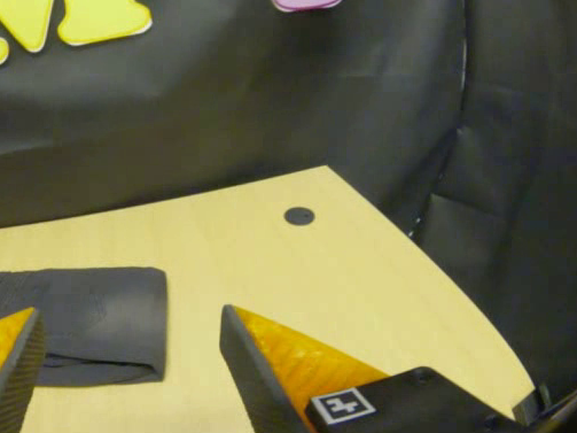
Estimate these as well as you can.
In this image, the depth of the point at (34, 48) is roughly 40.0 centimeters.
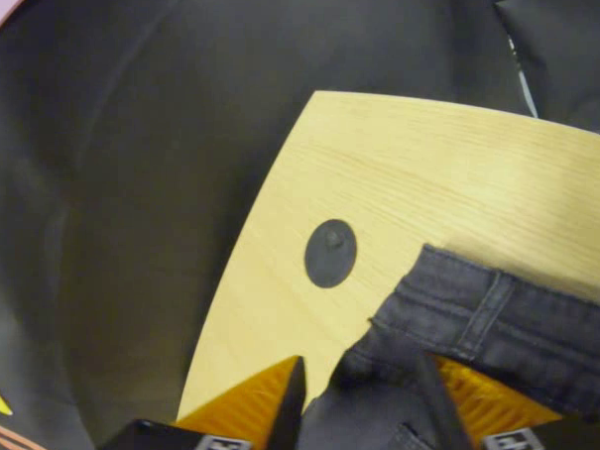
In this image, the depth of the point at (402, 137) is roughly 20.8 centimeters.
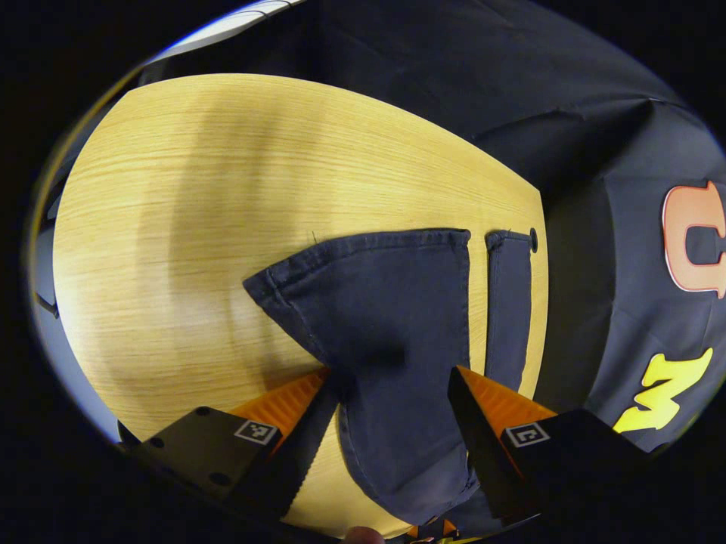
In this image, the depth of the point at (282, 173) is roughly 11.9 centimeters.
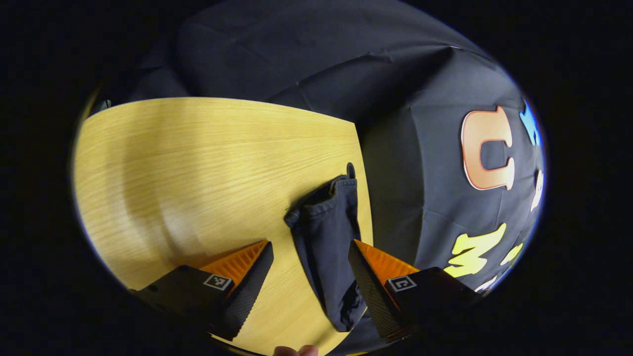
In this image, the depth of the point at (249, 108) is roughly 13.8 centimeters.
